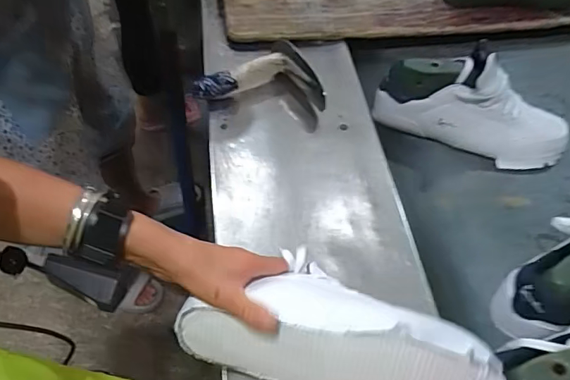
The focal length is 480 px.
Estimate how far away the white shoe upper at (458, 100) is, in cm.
67.0
